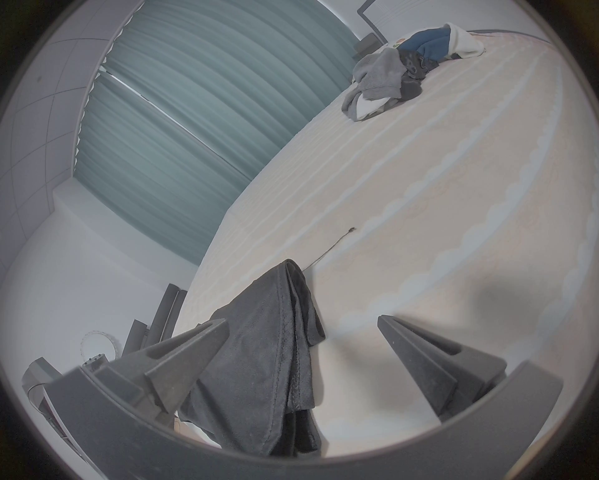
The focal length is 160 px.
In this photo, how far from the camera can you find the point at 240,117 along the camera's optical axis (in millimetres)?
1152

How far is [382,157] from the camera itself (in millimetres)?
197

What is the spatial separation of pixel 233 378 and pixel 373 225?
24.4 centimetres

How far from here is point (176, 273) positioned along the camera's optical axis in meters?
1.89

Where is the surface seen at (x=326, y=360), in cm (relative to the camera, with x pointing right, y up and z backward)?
(2.2, -9.6, -11.1)

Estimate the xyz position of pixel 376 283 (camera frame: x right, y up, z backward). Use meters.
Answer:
(0.062, -0.034, -0.120)

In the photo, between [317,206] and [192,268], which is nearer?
[317,206]

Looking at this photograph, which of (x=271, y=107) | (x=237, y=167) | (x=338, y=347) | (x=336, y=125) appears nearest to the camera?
(x=338, y=347)

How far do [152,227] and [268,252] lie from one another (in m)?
2.39

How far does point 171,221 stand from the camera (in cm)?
169.4

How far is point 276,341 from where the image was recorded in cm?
14.4

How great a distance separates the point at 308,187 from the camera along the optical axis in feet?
1.06

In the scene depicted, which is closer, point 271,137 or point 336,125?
point 336,125

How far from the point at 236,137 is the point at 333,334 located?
1.64 meters

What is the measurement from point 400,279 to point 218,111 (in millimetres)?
1704

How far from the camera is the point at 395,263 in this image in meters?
0.12

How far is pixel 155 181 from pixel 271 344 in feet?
7.00

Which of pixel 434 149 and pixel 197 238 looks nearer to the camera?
pixel 434 149

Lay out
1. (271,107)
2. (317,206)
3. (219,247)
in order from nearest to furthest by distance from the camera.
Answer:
(317,206), (219,247), (271,107)

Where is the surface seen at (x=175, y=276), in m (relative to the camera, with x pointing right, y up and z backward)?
(-1.706, -0.496, -1.857)

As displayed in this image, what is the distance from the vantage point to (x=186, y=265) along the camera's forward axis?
6.751ft

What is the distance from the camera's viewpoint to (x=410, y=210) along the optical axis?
128mm

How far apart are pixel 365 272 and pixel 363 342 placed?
0.188 feet
